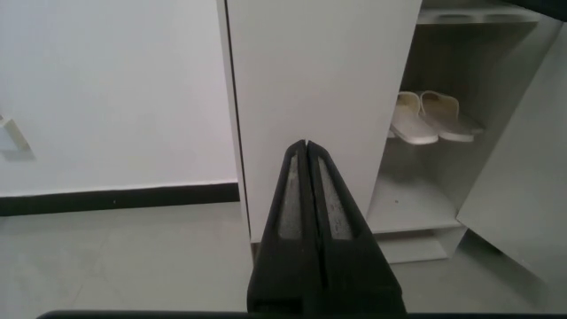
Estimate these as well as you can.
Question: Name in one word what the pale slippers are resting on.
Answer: Shelf

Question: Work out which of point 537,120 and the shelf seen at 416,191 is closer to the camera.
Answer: point 537,120

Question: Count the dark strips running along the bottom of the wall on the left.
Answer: One dark strip

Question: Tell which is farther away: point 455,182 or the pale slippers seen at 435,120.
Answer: point 455,182

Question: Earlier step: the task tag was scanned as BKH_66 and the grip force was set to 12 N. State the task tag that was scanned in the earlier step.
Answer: The scanned task tag was BKH_66.

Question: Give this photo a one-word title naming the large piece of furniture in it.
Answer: Cabinet

